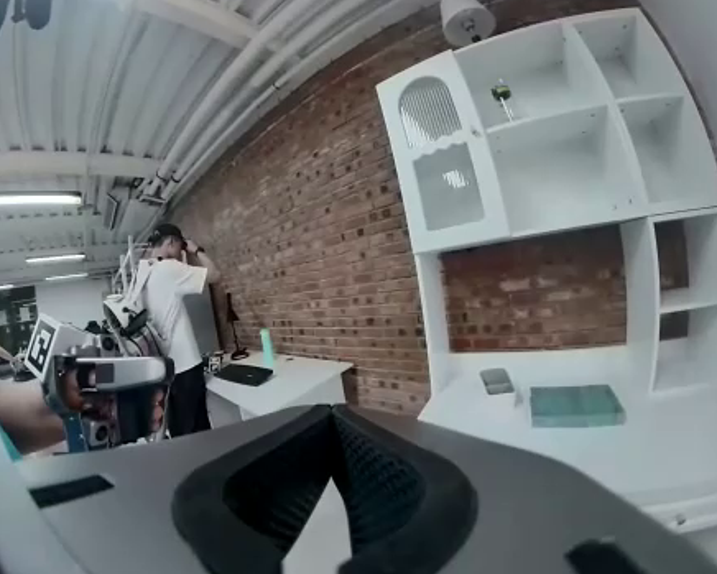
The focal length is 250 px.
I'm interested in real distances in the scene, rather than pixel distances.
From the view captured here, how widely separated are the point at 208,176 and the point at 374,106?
1.821 meters

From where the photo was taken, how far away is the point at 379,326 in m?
1.266

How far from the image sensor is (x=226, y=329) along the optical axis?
2.124 meters

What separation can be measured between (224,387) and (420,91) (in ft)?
5.146

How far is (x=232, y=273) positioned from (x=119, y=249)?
13.527 ft

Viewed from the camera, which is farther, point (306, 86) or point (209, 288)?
point (209, 288)

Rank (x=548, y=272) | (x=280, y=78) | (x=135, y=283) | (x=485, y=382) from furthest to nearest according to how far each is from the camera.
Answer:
(x=280, y=78) > (x=135, y=283) > (x=548, y=272) > (x=485, y=382)

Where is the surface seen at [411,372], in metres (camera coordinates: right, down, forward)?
(0.271, 0.425, 1.200)

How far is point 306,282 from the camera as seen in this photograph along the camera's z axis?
1502 mm

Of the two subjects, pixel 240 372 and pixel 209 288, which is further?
pixel 209 288

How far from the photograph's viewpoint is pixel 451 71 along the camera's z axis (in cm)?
62.7

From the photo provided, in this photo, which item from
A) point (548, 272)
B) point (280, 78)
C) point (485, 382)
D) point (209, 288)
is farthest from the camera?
point (209, 288)

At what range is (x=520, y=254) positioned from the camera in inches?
34.73

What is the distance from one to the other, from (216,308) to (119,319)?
1.333 metres

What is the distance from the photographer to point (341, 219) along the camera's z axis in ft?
4.298

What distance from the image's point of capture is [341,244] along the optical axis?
1.330 meters

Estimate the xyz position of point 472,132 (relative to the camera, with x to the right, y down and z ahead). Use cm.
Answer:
(34.1, -44.9, 63.6)

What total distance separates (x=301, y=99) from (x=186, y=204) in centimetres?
193.2

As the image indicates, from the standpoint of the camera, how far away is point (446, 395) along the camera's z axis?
81.0 centimetres

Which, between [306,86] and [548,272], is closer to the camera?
[548,272]

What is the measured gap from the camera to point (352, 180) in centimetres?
123.8

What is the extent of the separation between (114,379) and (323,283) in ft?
4.217

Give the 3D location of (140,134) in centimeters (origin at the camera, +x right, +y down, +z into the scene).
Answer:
(-199.7, -146.2, 159.9)
